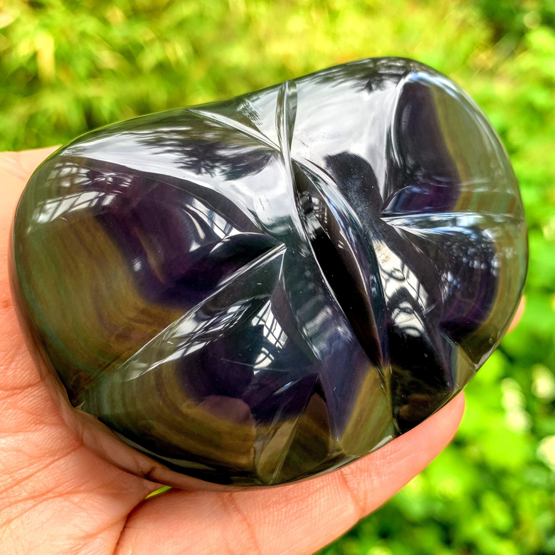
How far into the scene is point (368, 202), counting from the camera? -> Its depth is about 14.8 cm.
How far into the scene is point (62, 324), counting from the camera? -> Its depth is about 14.0 cm.
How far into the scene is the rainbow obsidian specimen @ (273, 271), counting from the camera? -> Its depth is about 14.1 cm.
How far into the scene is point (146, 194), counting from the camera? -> Its depth is about 14.0 cm.
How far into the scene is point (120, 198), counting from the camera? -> Its depth is about 14.0 cm.
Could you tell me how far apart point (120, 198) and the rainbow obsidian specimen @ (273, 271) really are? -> ~3.0 cm
